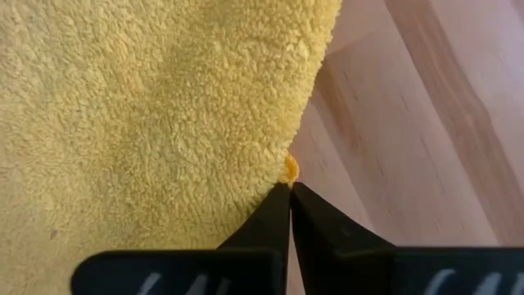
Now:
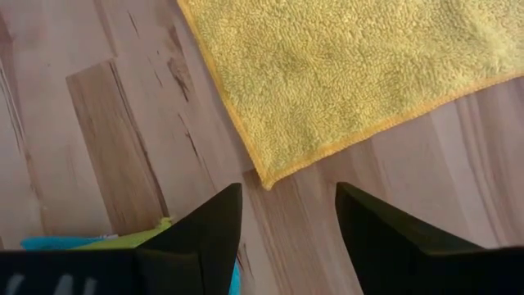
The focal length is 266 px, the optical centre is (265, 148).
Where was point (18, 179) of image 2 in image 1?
out of view
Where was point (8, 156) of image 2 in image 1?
out of view
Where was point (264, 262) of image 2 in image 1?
out of view
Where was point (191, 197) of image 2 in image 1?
out of view
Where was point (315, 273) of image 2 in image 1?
out of view
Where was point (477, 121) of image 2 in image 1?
out of view
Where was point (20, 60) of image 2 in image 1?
out of view
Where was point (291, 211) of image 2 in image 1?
out of view
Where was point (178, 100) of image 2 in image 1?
out of view
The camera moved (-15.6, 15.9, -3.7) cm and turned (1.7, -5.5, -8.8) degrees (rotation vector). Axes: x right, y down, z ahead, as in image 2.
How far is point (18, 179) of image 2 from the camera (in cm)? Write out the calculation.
In image 1: out of view, so can't triangulate
Estimated depth ≈ 19.2 cm
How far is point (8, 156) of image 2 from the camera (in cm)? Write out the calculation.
In image 1: out of view, so can't triangulate
Estimated depth ≈ 19.2 cm
